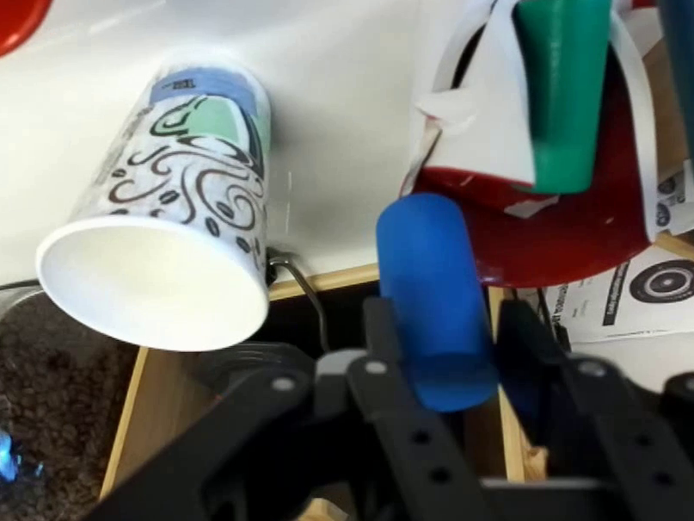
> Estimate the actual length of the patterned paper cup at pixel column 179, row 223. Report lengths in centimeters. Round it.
12 centimeters
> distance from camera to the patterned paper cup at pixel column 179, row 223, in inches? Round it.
8 inches
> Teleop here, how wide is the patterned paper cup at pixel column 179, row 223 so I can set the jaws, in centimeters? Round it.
7 centimeters
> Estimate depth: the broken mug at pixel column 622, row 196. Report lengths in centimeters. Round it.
22 centimeters
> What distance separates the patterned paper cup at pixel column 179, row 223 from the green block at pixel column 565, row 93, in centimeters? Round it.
13 centimeters
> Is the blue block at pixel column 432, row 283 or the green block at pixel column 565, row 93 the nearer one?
The blue block
